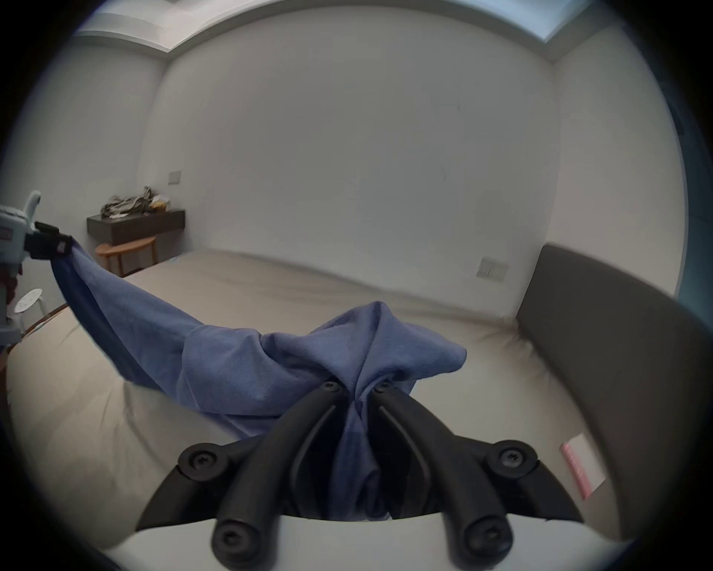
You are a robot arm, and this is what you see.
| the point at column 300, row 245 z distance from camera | 43.1 in |
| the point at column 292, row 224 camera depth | 41.8 in |
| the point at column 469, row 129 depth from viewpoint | 29.4 in |
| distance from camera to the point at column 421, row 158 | 33.4 in |
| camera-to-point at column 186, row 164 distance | 40.2 in |
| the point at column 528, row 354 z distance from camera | 28.0 in |
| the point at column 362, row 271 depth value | 42.8 in |
